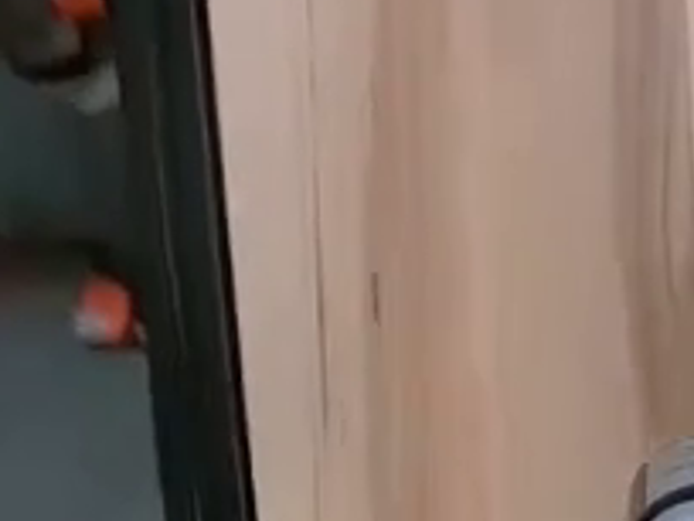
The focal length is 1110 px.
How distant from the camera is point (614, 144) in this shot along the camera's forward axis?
205 millimetres

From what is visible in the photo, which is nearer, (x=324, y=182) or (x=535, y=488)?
(x=535, y=488)

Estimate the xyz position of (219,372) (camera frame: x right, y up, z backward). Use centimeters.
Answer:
(-2.5, -2.4, -24.2)

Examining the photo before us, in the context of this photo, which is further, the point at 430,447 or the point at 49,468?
the point at 49,468

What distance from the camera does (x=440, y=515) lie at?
22.3 centimetres

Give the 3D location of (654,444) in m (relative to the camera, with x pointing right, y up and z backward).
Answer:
(0.058, -0.034, -0.201)

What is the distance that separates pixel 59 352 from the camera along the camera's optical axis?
1.225 metres

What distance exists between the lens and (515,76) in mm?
214

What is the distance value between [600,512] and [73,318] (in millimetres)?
1049

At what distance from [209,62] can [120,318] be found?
89.7 cm

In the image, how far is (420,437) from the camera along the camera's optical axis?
8.85 inches

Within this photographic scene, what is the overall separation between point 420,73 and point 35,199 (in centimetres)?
102.3

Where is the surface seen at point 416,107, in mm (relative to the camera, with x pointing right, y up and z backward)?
(15, 30, -225)

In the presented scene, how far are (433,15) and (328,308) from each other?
6.2 cm

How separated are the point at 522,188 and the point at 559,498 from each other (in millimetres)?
61

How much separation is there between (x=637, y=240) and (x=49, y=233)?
3.436ft

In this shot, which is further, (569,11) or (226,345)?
(226,345)

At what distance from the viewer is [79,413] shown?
1215 millimetres

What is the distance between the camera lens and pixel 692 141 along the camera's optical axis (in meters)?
0.197

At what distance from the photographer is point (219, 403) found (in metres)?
0.242

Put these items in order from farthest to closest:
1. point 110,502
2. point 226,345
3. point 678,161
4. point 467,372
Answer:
point 110,502 > point 226,345 > point 467,372 > point 678,161

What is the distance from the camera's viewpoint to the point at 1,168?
3.985 feet

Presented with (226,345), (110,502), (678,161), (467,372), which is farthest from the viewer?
(110,502)
